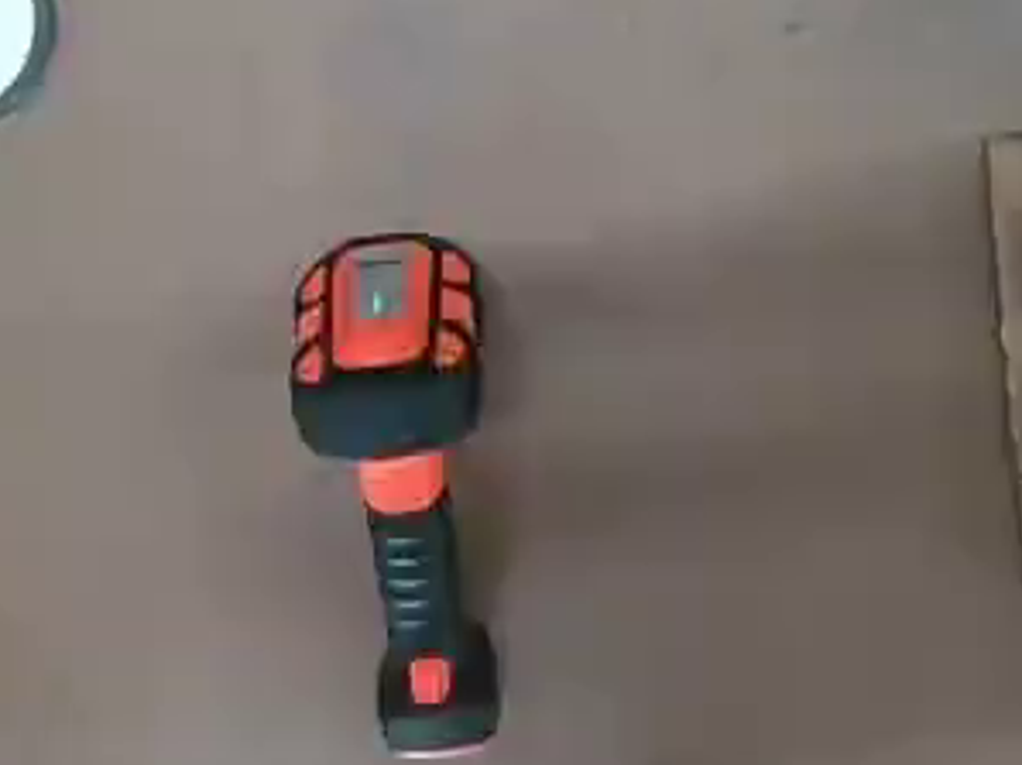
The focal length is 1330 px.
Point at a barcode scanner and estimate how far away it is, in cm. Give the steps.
Location: (385, 313)
Edges: (382, 238), (405, 752)
Apparent size = √((405 − 382)² + (752 − 238)²) = 515 px
Actual size ≈ 20.1 cm
Depth = focal length × actual size ÷ apparent size = 1330 × 20.1 ÷ 515 = 51.9 cm
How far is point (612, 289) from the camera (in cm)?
54.1
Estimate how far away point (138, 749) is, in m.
0.598
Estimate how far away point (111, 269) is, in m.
0.550
